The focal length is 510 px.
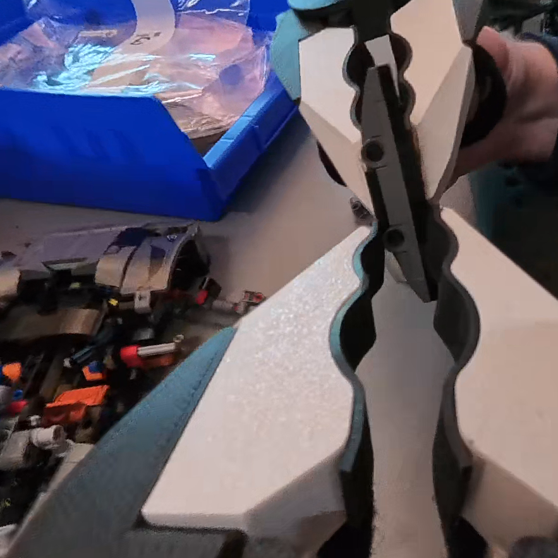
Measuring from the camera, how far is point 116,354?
289mm

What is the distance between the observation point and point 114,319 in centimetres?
29.3

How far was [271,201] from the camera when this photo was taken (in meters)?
0.398

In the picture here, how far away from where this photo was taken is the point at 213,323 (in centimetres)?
32.1

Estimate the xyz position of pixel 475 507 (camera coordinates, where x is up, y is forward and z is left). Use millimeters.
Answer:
(-32, 66, -27)

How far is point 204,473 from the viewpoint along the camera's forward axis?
73mm

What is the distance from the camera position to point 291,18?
0.754 feet

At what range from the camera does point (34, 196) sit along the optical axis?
0.455 metres

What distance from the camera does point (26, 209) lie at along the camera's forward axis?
0.458m

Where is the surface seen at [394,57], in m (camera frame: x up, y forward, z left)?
(0.087, 0.194, -0.047)

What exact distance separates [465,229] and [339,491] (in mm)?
71

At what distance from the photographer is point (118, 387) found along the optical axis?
0.295 metres

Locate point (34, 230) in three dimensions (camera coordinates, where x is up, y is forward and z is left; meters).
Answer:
(0.036, 0.436, 0.170)
